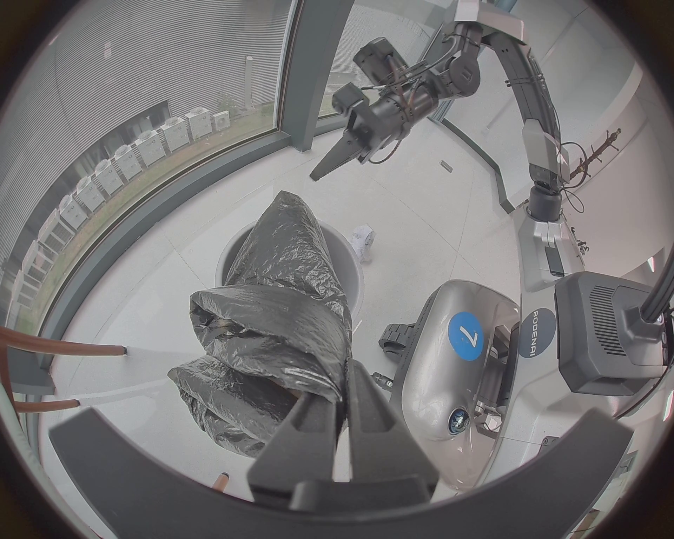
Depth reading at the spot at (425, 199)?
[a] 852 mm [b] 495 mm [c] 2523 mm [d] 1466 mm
a
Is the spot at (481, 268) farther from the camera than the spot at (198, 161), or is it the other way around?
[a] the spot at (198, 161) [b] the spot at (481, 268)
b
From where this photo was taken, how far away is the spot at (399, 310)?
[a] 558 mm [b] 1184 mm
a
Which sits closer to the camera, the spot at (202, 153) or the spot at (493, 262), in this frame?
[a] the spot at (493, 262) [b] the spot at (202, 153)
b
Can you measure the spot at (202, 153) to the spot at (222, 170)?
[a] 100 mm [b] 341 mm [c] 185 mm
a
